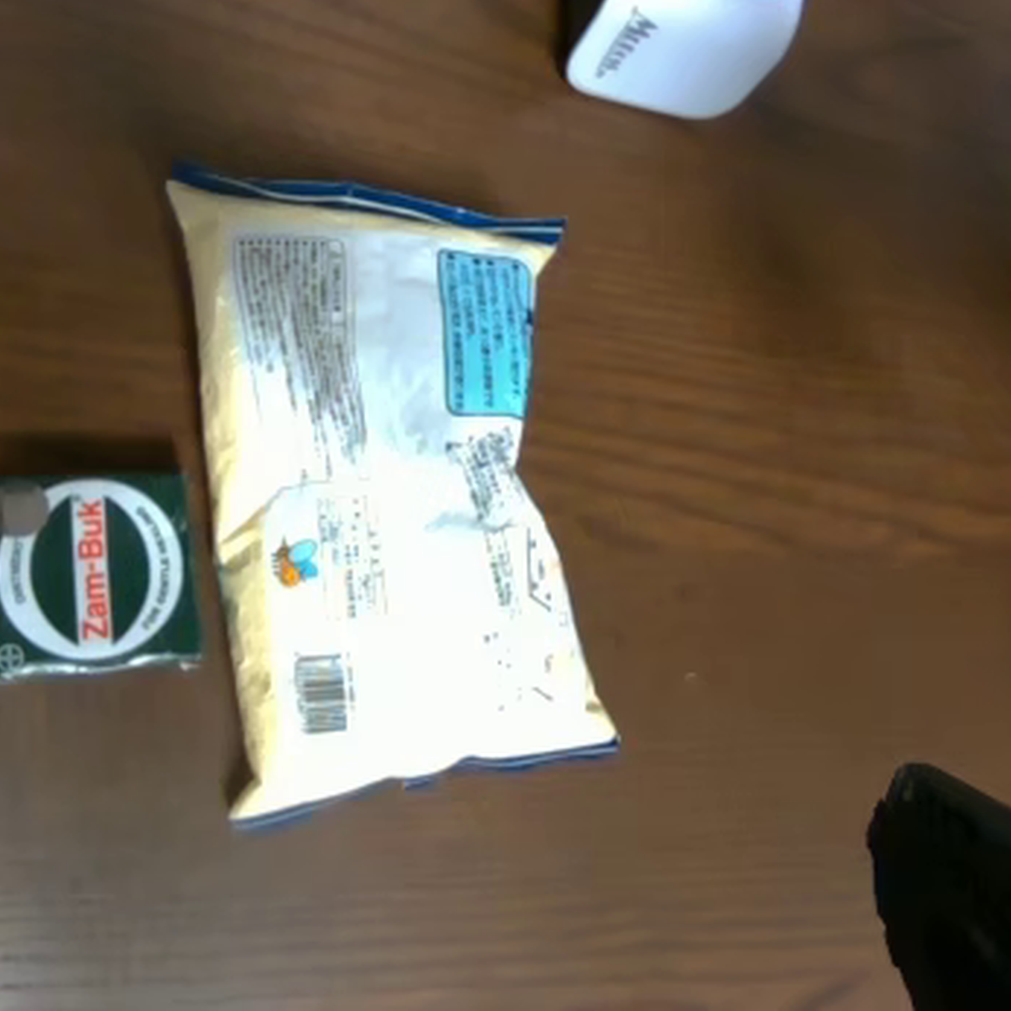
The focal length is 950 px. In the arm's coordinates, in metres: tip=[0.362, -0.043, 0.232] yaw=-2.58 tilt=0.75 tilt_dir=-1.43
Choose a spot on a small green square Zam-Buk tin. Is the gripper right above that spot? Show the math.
Small green square Zam-Buk tin: at (91, 531)
Where the gripper would land: (149, 727)
Offset right in the image ≈ -0.025 m
Offset up in the image ≈ 0.060 m
Image right, in the arm's axes = (cos(yaw), sin(yaw)) = (cos(-2.58), sin(-2.58)) = (-0.846, -0.533)
Image up, in the arm's axes = (-sin(yaw), cos(yaw)) = (0.533, -0.846)
Move = offset right * image right + offset up * image up = -0.025 * (-0.846, -0.533) + 0.060 * (0.533, -0.846) = (0.053, -0.037) m
New position = tip + move = (0.362, -0.043) + (0.053, -0.037) = (0.415, -0.080) m
Length of the move = sqrt(0.053^2 + (-0.037)^2) = 0.065 m
Lined up (within 0.02 m)? 0.065 >= 0.02, so no
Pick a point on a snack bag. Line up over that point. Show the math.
Snack bag: at (415, 677)
Where the gripper would land: (149, 727)
Offset right in the image ≈ 0.078 m
Offset up in the image ≈ 0.018 m
Image right, in the arm's axes = (cos(yaw), sin(yaw)) = (cos(-2.58), sin(-2.58)) = (-0.846, -0.533)
Image up, in the arm's axes = (-sin(yaw), cos(yaw)) = (0.533, -0.846)
Move = offset right * image right + offset up * image up = 0.078 * (-0.846, -0.533) + 0.018 * (0.533, -0.846) = (-0.056, -0.057) m
New position = tip + move = (0.362, -0.043) + (-0.056, -0.057) = (0.306, -0.100) m
Length of the move = sqrt((-0.056)^2 + (-0.057)^2) = 0.080 m
Lined up to begin with (within 0.02 m)? 0.080 >= 0.02, so no
